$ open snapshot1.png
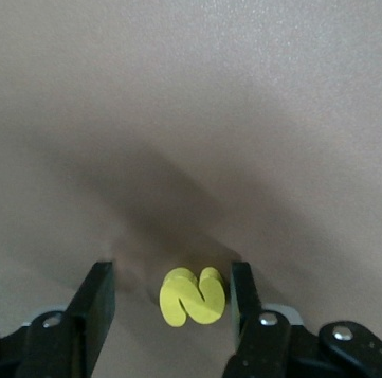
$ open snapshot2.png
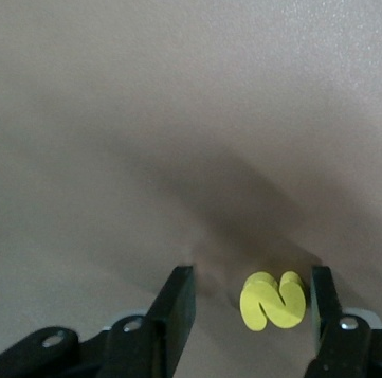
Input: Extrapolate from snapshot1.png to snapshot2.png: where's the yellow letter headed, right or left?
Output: right
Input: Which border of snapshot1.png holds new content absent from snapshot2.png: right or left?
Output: right
